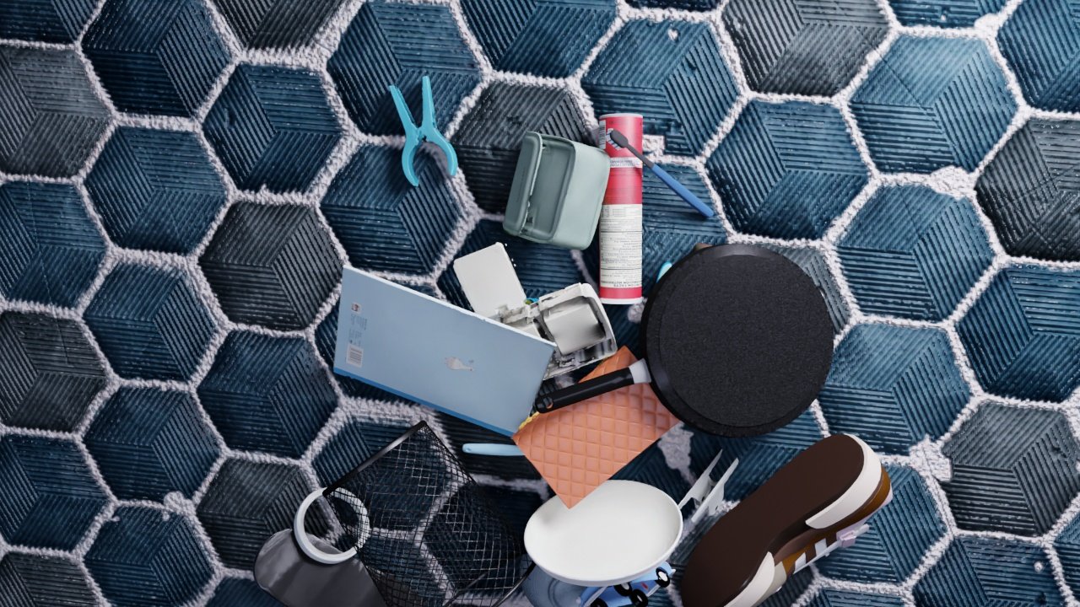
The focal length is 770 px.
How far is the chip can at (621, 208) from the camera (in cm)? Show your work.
Opposite edges: (621, 113), (621, 304)
Physical size parallel to the image plane ≈ 22.2 cm
Size in pixels = 304 − 113 = 191 px
Depth = focal length × physical size / size in pixels = 770 × 22.2 / 191 = 89.5 cm
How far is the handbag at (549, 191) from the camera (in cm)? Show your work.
Opposite edges: (564, 137), (538, 243)
Physical size parallel to the image plane ≈ 12.4 cm
Size in pixels = √((564 − 538)² + (243 − 137)²) = 109 px
Depth = focal length × physical size / size in pixels = 770 × 12.4 / 109 = 87.6 cm
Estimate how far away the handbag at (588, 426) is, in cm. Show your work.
Opposite edges: (538, 471), (650, 385)
Physical size parallel to the image plane ≈ 16.9 cm
Size in pixels = √((650 − 538)² + (471 − 385)²) = 141 px
Depth = focal length × physical size / size in pixels = 770 × 16.9 / 141 = 92.3 cm
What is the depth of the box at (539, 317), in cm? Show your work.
Opposite edges: (482, 249), (599, 361)
Physical size parallel to the image plane ≈ 18.6 cm
Size in pixels = √((599 − 482)² + (361 − 249)²) = 162 px
Depth = focal length × physical size / size in pixels = 770 × 18.6 / 162 = 88.4 cm
